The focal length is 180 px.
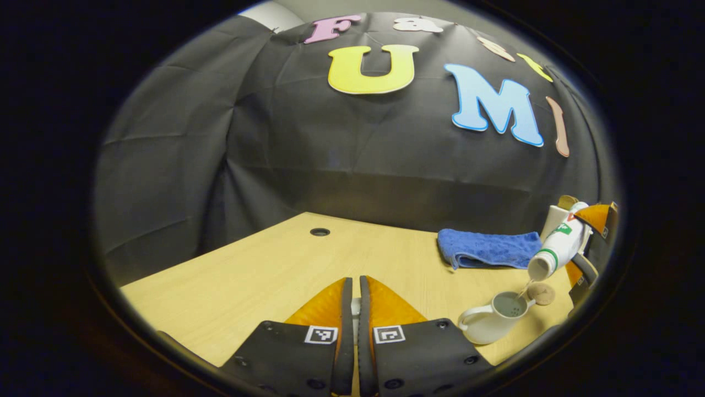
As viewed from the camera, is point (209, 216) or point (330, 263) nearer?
point (330, 263)

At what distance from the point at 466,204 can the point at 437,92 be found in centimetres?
45.5

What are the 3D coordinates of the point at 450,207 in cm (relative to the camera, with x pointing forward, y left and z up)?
(55.0, -31.9, -1.9)

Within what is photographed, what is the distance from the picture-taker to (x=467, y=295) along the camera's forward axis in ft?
0.793

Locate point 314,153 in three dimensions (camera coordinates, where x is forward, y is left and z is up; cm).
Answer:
(62.2, 15.6, 20.7)

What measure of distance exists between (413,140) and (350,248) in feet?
1.397

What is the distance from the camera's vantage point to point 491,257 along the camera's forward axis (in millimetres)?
324

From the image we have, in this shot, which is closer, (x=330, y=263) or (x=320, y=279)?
(x=320, y=279)

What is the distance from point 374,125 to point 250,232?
738 mm

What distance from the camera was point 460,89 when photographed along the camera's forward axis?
1.393ft

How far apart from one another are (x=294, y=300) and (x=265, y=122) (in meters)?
0.751

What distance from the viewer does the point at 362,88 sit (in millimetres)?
517

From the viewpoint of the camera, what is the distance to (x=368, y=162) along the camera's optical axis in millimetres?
587

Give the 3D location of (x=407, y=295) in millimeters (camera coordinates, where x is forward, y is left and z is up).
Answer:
(262, -89, -183)

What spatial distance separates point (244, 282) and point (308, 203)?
480mm

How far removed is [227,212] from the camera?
676mm

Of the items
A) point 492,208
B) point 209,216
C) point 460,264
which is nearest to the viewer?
point 460,264

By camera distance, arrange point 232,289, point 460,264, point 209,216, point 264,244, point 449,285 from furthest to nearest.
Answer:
1. point 209,216
2. point 264,244
3. point 460,264
4. point 449,285
5. point 232,289

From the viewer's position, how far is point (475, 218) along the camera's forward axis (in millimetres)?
526

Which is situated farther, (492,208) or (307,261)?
(492,208)

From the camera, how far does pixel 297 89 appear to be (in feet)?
1.849

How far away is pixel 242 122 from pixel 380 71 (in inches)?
26.24

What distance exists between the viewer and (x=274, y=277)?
277 mm
